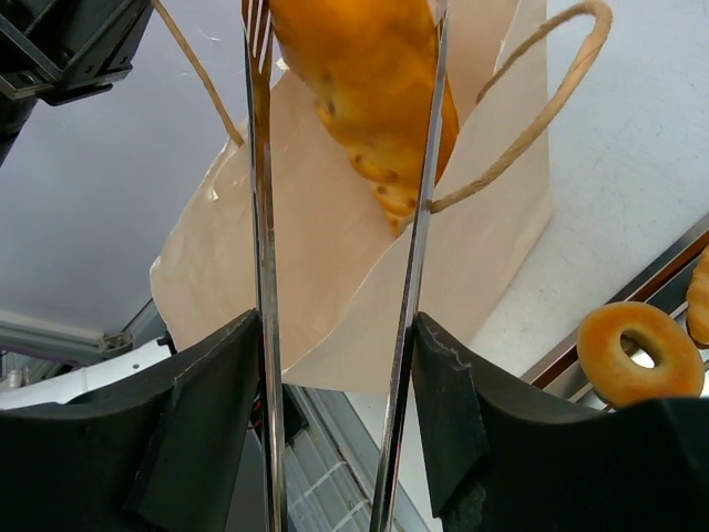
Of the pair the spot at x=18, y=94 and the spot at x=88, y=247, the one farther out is the spot at x=88, y=247.
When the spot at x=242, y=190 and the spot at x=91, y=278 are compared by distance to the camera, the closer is the spot at x=242, y=190.
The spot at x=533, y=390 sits 84mm from the camera.
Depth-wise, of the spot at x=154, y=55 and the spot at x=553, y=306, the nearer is the spot at x=553, y=306.
